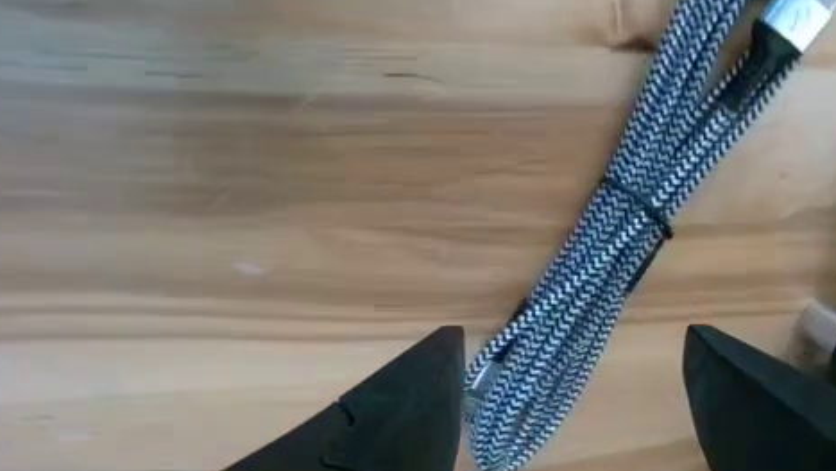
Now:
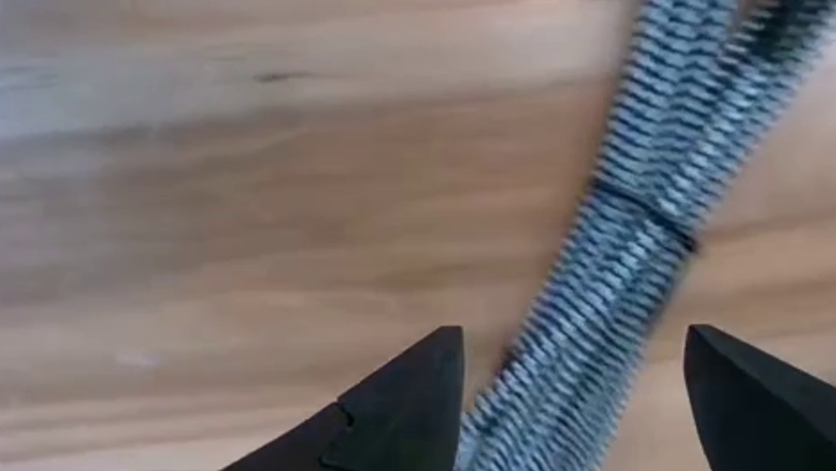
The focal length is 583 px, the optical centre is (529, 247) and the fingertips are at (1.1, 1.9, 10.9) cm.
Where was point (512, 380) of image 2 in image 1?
[524, 324]
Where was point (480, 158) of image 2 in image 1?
[526, 152]
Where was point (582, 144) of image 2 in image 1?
[598, 152]
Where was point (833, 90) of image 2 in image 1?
[769, 141]
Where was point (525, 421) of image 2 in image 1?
[529, 356]
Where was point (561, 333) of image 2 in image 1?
[564, 290]
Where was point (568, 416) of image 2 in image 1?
[562, 353]
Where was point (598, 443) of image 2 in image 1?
[576, 382]
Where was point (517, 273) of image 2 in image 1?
[540, 239]
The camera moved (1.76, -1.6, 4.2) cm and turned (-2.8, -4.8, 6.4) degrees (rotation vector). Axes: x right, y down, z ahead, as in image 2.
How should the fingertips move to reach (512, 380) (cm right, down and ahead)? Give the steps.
In image 1: (524, 324)
Lens distortion: small
With the camera's turn undone = (524, 324) rotated by (2.8, 4.8, -6.4) degrees = (580, 293)
Parallax in y = 293 - 380 = -87 px
Pixels from centre = 293 - 247 = 46 px
Depth = (focal length * move down - pixels from centre * move ahead) / parallax = (583 * (-1.6) - 46 * 4.2) / (-87) = (-932.8 - 193.2) / (-87) = -1126 / (-87) = 12.9 cm
Right of the camera = (x - centre x) * depth / focal length = (512 - 529) * 12.9 / 583 = -0.4 cm
Down from the camera = (y - centre y) * depth / focal length = (380 - 247) * 12.9 / 583 = 2.9 cm
From the fingertips = (right, down, depth) - fingertips = (-0.4, 2.9, 12.9) - (1.1, 1.9, 10.9) = (-1.5, 1.0, 2.0) cm
Would the fingertips close on that exact spot? no
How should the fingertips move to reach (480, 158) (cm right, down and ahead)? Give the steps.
In image 1: (526, 152)
Lens distortion: small
With the camera's turn undone = (526, 152) rotated by (2.8, 4.8, -6.4) degrees = (563, 120)
Parallax in x = 563 - 480 = 83 px
Pixels from centre = 563 - 529 = 34 px
Depth = (focal length * move right - pixels from centre * move ahead) / parallax = (583 * 1.76 - 34 * 4.2) / 83 = (1026.08 - 142.8) / 83 = 883.28 / 83 = 10.6 cm
Right of the camera = (x - centre x) * depth / focal length = (480 - 529) * 10.6 / 583 = -0.9 cm
Down from the camera = (y - centre y) * depth / focal length = (158 - 247) * 10.6 / 583 = -1.6 cm
From the fingertips = (right, down, depth) - fingertips = (-0.9, -1.6, 10.6) - (1.1, 1.9, 10.9) = (-2.0, -3.5, -0.3) cm
Would the fingertips close on that exact spot? no
